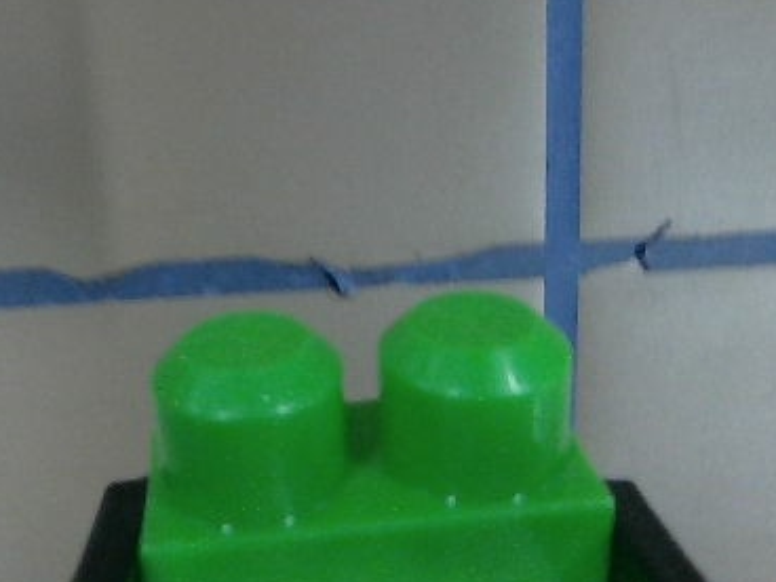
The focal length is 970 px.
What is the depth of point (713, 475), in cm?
28.9
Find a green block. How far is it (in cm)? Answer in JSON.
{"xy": [412, 532], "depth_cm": 12.7}
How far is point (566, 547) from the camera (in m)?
0.130
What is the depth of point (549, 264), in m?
0.269
